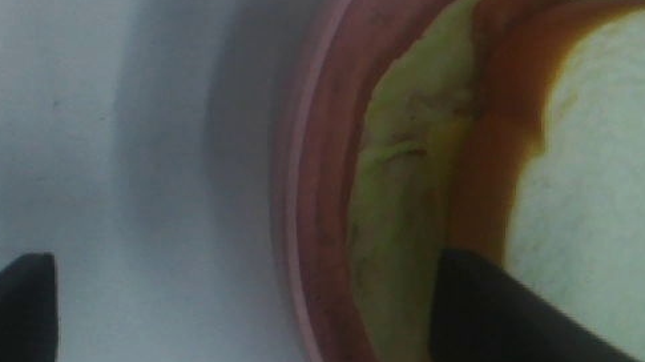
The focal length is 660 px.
* **gripper lateral delta to the sandwich near (605, 180):** right: 0.094 m
* **the pink plate near (353, 33) distance from fingertips:** 0.090 m
